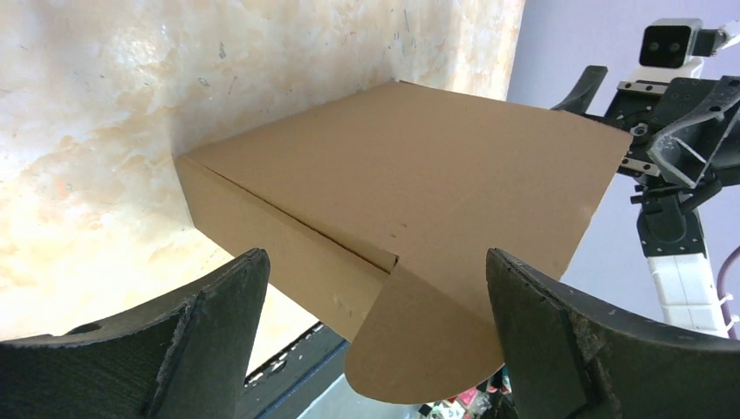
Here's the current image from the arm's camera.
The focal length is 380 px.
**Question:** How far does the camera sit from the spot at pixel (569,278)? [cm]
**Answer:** 85.7

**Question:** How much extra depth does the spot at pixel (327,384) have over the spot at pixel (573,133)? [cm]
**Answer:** 23.4

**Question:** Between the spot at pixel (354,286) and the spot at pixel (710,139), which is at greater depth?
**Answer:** spot at pixel (710,139)

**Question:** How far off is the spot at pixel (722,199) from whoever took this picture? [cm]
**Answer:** 64.0

